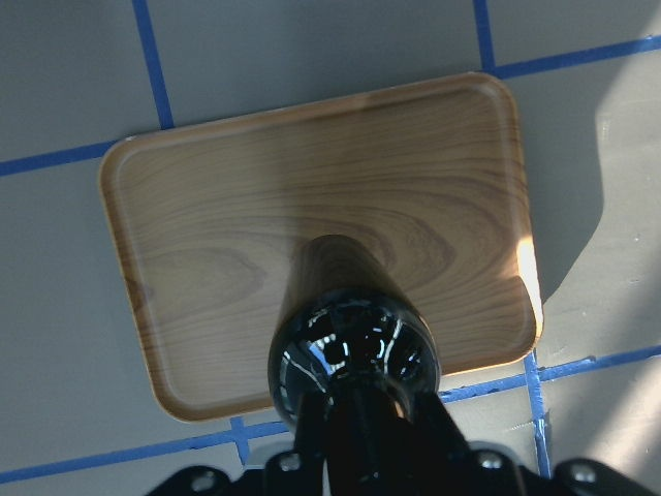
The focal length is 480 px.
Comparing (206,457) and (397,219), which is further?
(206,457)

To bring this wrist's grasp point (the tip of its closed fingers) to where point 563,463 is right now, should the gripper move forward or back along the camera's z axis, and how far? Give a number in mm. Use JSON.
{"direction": "back", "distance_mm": 51}

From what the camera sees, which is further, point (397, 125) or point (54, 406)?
point (54, 406)

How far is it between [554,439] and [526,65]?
1.002ft

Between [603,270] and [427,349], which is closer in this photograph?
[427,349]

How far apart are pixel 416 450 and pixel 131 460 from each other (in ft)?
1.143

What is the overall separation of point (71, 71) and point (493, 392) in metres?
0.410

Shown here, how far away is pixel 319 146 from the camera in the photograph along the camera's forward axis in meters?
0.357

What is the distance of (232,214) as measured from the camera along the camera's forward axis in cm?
36.4

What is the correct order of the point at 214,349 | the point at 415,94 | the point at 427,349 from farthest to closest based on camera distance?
the point at 214,349 > the point at 415,94 > the point at 427,349

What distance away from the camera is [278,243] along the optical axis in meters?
0.368

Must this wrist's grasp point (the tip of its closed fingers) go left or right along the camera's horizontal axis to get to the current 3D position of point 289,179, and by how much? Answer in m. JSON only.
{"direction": "left", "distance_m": 0.046}

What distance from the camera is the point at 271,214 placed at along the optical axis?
1.196 feet

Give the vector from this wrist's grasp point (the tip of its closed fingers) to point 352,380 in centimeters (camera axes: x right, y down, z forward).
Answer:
(-0.6, -1.1, 1.0)

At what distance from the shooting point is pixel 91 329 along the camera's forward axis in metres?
0.376

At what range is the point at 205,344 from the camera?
379mm

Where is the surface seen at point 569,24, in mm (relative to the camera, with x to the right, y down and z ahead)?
(174, -166, 354)

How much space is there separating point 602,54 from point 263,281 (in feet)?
1.014

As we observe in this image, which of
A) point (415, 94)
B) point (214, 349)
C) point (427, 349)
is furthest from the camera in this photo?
point (214, 349)

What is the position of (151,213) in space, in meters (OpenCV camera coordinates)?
(-0.139, -0.025, 0.362)

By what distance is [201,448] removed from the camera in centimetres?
39.4

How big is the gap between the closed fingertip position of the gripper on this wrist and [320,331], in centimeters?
4.1

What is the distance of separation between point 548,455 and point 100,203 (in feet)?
1.374

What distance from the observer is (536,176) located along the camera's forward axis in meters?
0.369

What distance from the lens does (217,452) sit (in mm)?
395

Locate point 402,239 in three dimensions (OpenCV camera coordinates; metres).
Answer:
(0.052, -0.006, 0.369)

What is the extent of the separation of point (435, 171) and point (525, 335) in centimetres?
15.0
